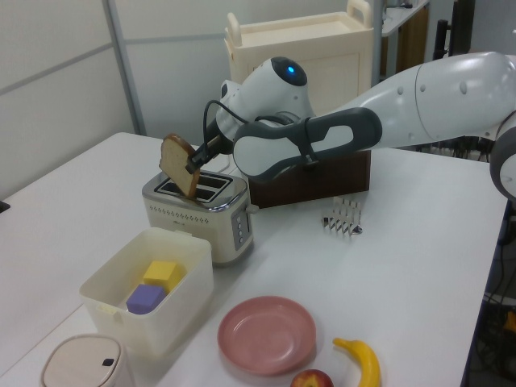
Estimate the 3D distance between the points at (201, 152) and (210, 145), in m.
0.03
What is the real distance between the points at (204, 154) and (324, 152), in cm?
33.0
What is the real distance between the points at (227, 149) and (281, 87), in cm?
20.1
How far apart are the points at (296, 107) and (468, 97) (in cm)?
29.1
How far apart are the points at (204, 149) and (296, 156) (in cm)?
28.8
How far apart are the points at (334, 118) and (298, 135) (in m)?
0.06
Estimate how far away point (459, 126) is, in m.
0.64
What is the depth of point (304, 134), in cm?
72.0
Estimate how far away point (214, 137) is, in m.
0.94
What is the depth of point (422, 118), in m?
0.65
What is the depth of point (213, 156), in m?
1.00
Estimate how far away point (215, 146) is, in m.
0.95
